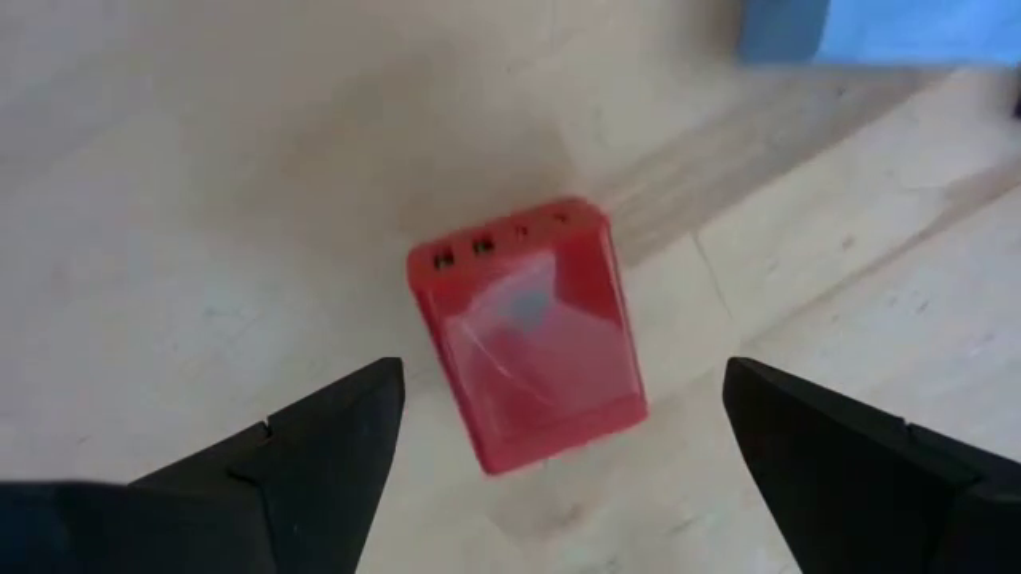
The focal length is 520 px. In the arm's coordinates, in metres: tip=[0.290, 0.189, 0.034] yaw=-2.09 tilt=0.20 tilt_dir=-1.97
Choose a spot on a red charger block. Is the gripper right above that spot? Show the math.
Red charger block: pixel (516, 279)
Spot straight below the gripper: (555, 364)
Gap right in the picture: about -0.008 m
Gap up in the picture: about 0.021 m
Picture right, in the arm's axes = (cos(yaw), sin(yaw)) = (cos(-2.09), sin(-2.09)) = (-0.496, -0.868)
Picture up, in the arm's axes = (-sin(yaw), cos(yaw)) = (0.868, -0.496)
Move = gap right * picture right + gap up * picture up = -0.008 * (-0.496, -0.868) + 0.021 * (0.868, -0.496) = (0.022, -0.003) m
Target = tip + move = (0.290, 0.189) + (0.022, -0.003) = (0.312, 0.186) m
Length of the move = sqrt(0.022^2 + (-0.003)^2) = 0.022 m
Lined up (within 0.02 m)? 0.022 >= 0.02, so no
